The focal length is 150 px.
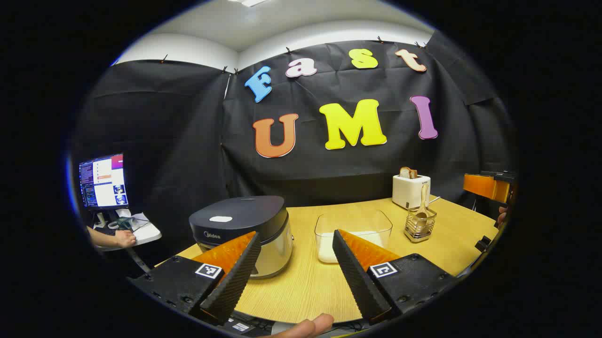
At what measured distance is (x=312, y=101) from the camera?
0.789 meters

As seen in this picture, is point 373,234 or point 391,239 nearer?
point 373,234

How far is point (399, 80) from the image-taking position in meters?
0.570

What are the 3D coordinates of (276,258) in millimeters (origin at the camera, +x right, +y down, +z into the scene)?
(-47, 197, 242)

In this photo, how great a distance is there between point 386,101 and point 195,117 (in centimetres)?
120.3

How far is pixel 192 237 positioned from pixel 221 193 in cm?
43.4

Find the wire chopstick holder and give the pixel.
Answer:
(420, 227)

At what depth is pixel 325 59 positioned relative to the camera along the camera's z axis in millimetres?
725

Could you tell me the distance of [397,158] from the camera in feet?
2.163

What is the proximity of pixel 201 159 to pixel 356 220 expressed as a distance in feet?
3.171

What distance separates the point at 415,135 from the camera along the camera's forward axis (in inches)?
23.41

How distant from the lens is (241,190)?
3.177 ft

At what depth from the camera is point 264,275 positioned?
0.222 metres

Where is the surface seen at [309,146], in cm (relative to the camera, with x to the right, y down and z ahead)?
(5.0, -15.1, 81.8)

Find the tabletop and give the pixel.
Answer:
(306,286)

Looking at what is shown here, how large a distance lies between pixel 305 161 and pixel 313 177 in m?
0.107

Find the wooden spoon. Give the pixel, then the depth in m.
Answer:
(422, 206), 0.311 m

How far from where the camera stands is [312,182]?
32.28 inches

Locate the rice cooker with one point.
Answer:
(242, 232)

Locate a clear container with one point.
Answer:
(353,234)

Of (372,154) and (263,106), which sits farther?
(263,106)

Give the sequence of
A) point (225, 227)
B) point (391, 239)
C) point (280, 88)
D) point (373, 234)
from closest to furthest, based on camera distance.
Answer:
point (225, 227), point (373, 234), point (391, 239), point (280, 88)
